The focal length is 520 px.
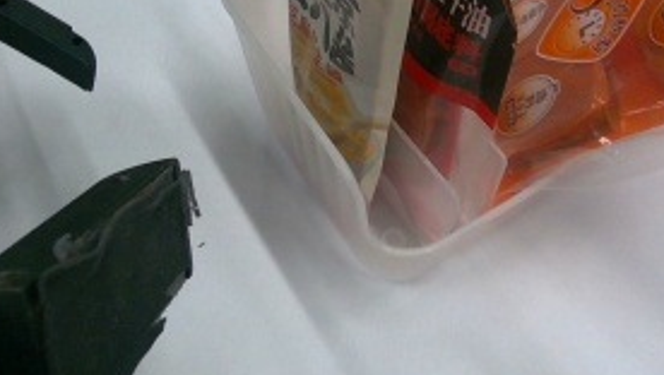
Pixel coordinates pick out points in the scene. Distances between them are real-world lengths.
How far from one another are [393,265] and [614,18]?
0.150m

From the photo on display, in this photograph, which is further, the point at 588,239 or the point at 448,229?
the point at 588,239

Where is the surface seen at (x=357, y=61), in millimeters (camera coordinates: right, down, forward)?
(9, -42, 173)

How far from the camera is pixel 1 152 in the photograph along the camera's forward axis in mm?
291

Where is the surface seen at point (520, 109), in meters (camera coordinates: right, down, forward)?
(0.090, -0.037, 0.239)

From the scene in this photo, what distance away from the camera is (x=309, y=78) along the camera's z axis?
0.689ft

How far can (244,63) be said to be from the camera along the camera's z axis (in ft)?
1.055

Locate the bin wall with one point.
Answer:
[282,111]

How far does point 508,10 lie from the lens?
151 millimetres

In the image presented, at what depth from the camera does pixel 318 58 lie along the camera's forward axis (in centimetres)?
19.7

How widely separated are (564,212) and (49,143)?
10.78 inches

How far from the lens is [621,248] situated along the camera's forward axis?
0.828ft

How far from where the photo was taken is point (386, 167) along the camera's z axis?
0.800ft

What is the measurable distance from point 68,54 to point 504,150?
18.3cm

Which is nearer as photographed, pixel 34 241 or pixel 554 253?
pixel 34 241

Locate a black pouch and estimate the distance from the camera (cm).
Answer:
[458,13], 16.6 cm

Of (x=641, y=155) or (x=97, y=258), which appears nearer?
(x=97, y=258)

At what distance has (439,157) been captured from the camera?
209mm

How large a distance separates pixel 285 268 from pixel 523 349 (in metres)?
0.115
